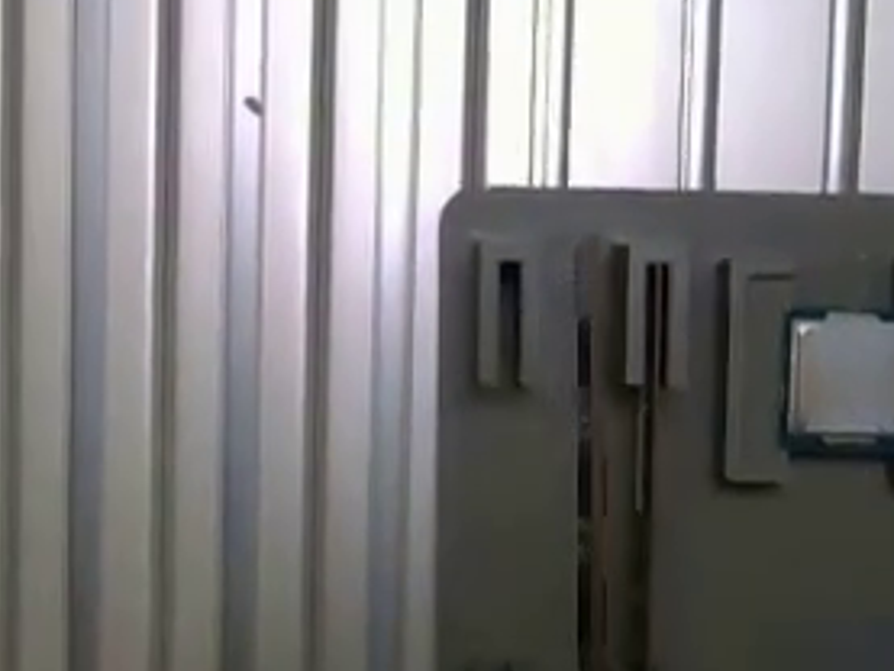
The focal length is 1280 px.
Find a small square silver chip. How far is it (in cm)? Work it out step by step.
Position in the image: (850, 379)
Endpoints: (847, 446), (853, 313)
Size in pixels = sqrt((853 - 847)**2 + (446 - 313)**2) = 133 px
Real size ~ 3.3 cm
Depth = focal length * real size / size in pixels = 1280 * 3.3 / 133 = 31.8 cm
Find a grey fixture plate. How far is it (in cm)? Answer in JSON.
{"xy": [753, 653], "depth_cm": 33.4}
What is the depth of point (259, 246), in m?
0.33
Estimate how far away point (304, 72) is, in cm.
32.6
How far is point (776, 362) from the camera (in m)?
0.32
